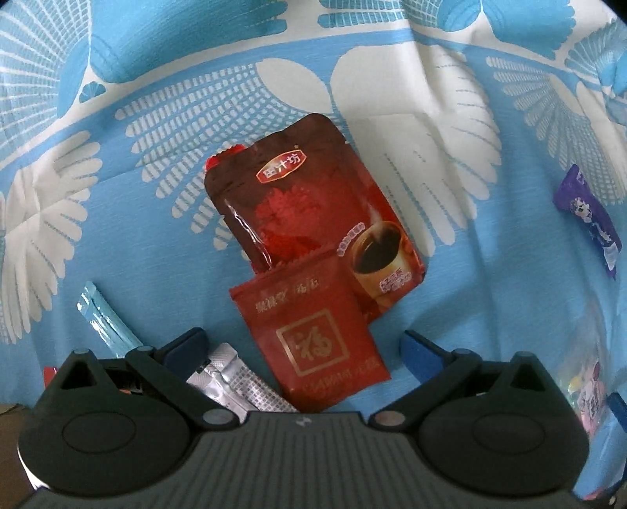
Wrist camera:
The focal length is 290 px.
**Where along the depth axis is the point at (242, 195), counting from the camera in mm?**
139 millimeters.

**What is the distance between the camera and the point at (58, 233) in mm?**
151 millimeters.

**In terms of depth, which comes first from the camera: the point at (241, 401) or the point at (346, 135)?**
The point at (241, 401).

**From where this photo was taken, how far away is the point at (286, 100) in mm?**
157 millimeters.

**How far is the point at (491, 307) from me, looking through this camera in mm?**
147 millimeters.

**Checking: how far is the point at (352, 23) from my camera right now in mm?**
148 millimeters.

**Please give distance of the point at (241, 401) from the point at (286, 100). Measure in mm.**
171 millimeters.

